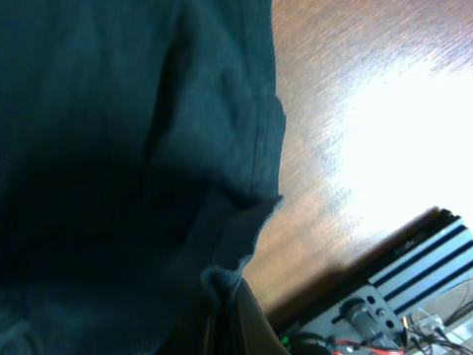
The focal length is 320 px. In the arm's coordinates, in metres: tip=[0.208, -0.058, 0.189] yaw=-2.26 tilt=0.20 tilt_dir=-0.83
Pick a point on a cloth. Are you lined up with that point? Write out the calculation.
Cloth: pixel (98, 118)
Going straight down, the gripper lands at: (216, 166)
Gap right in the picture ≈ -0.099 m
Gap up in the picture ≈ 0.040 m
Picture right, in the arm's axes = (cos(yaw), sin(yaw)) = (cos(-2.26), sin(-2.26)) = (-0.636, -0.772)
Picture up, in the arm's axes = (-sin(yaw), cos(yaw)) = (0.772, -0.636)
Move = gap right × picture right + gap up × picture up = -0.099 × (-0.636, -0.772) + 0.040 × (0.772, -0.636) = (0.094, 0.051) m
New position = tip + move = (0.208, -0.058) + (0.094, 0.051) = (0.302, -0.007) m
Distance to move = √(0.094² + 0.051²) = 0.107 m
Lined up (within 0.02 m)? 0.107 ≥ 0.02, so no
